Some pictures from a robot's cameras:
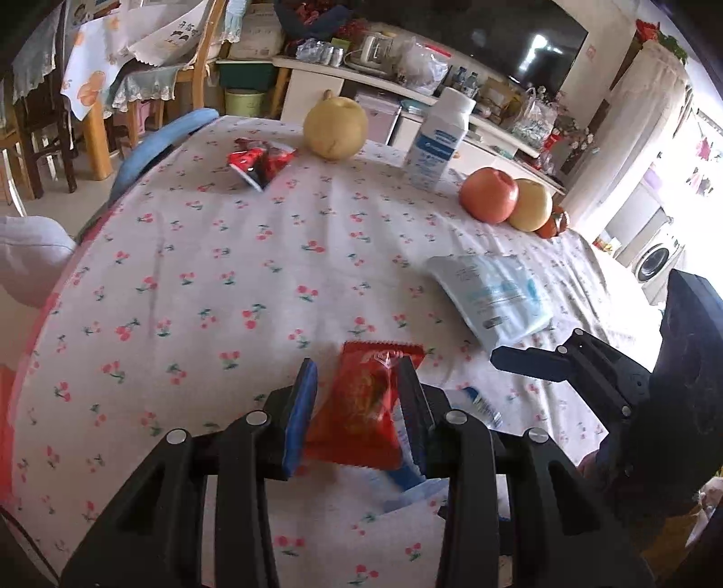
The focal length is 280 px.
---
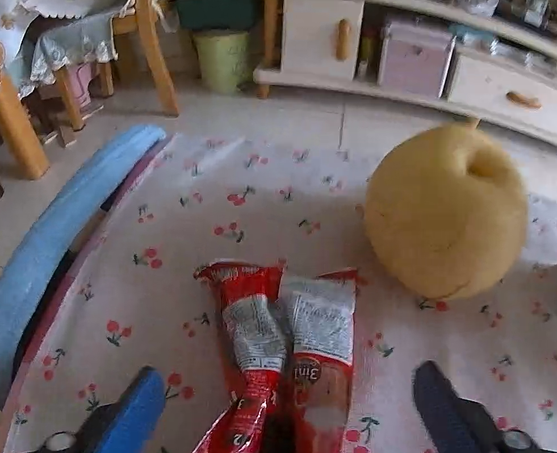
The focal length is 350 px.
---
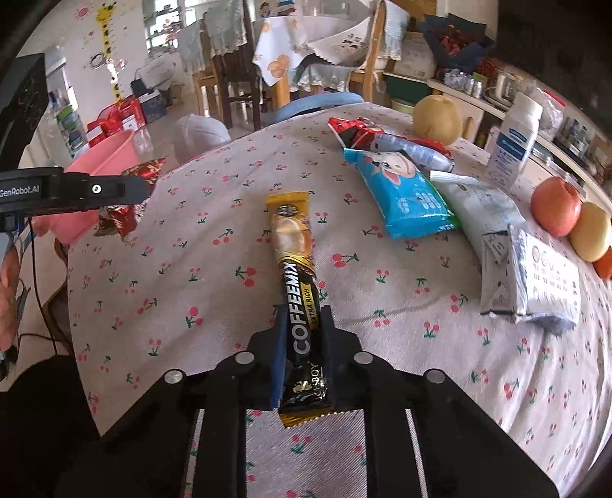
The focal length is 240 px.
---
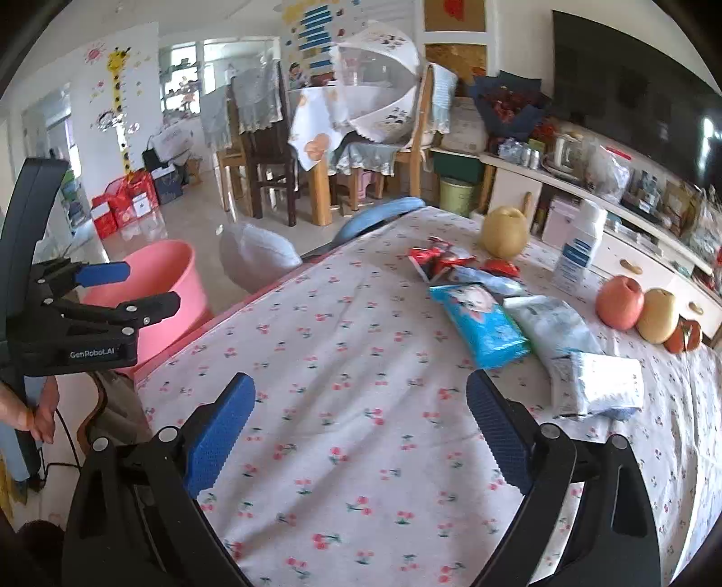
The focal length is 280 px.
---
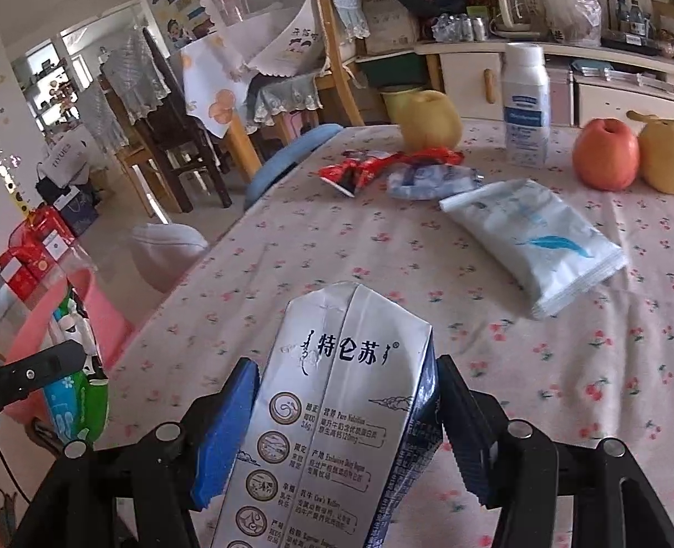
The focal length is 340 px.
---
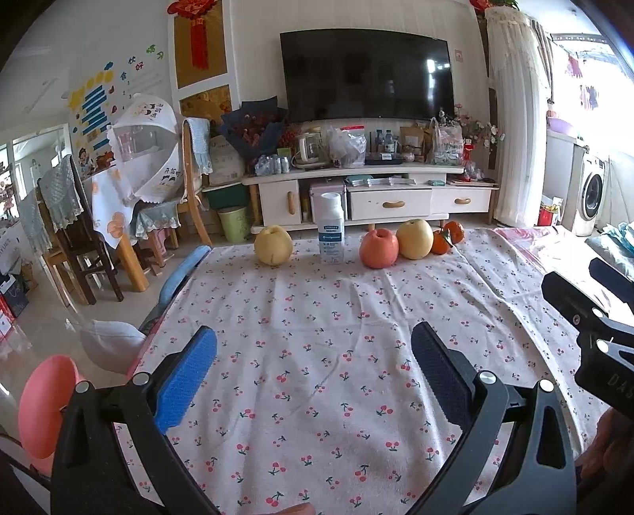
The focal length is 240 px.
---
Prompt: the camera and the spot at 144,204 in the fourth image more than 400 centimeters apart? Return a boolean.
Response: false

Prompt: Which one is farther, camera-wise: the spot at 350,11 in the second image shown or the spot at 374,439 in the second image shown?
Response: My answer is the spot at 350,11 in the second image shown.

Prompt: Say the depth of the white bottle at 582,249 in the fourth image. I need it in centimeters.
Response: 28.3 centimeters.

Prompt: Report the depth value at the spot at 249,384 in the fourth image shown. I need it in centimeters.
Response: It's about 10.7 centimeters away.

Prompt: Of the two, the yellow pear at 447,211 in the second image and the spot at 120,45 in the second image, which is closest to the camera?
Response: That's the yellow pear at 447,211 in the second image.

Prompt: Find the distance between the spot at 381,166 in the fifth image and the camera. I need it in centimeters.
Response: It's about 37.5 centimeters away.

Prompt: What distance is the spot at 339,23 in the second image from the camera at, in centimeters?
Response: It's 93.8 centimeters away.

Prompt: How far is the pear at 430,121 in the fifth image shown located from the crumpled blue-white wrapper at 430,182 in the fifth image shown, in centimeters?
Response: Straight line: 10.1 centimeters.

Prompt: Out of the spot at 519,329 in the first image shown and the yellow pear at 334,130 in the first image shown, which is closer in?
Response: Should be the spot at 519,329 in the first image shown.

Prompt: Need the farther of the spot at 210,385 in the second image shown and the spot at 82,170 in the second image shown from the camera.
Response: The spot at 82,170 in the second image shown, it's more distant.

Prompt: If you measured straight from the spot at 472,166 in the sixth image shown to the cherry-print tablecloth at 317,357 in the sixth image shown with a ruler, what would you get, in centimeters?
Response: Straight line: 172.6 centimeters.

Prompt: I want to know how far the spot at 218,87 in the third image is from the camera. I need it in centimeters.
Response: Roughly 125.6 centimeters.

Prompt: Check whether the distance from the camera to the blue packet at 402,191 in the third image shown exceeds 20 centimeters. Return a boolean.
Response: false

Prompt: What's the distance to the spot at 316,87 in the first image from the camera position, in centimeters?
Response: Looks like 98.5 centimeters.

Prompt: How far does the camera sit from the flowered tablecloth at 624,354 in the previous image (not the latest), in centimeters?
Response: Depth: 15.3 centimeters.

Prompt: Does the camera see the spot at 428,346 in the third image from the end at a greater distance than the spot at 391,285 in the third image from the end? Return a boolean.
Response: false

